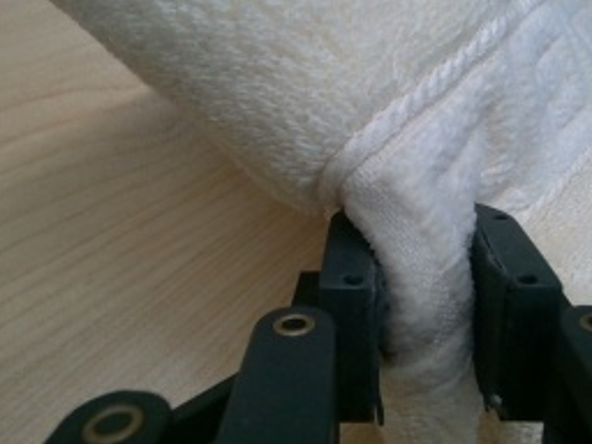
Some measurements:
Distance of point column 79, row 218 from the lens (mm)? Use a full sentence.
Judging by eye, point column 79, row 218 is 168 mm from the camera.
Distance of point column 343, row 84 from the lens (mm)? Use a full sentence.
Judging by eye, point column 343, row 84 is 80 mm from the camera.
Distance of point column 15, row 128 from the lens (mm)? Use a full sentence.
Judging by eye, point column 15, row 128 is 183 mm from the camera.
Distance of point column 417, row 271 from the lens (mm)? Use a full sentence.
Judging by eye, point column 417, row 271 is 84 mm from the camera.
Distance of point column 292, row 26 from the lens (mm)? Use a full sentence.
Judging by eye, point column 292, row 26 is 77 mm from the camera.
Distance of point column 225, row 163 from the lens (mm)? Use a full sentence.
Judging by eye, point column 225, row 163 is 188 mm from the camera.
Quick one: depth of point column 500, row 84 (mm)? Use a full sentence.
Along the camera's viewing axis, point column 500, row 84 is 91 mm out.
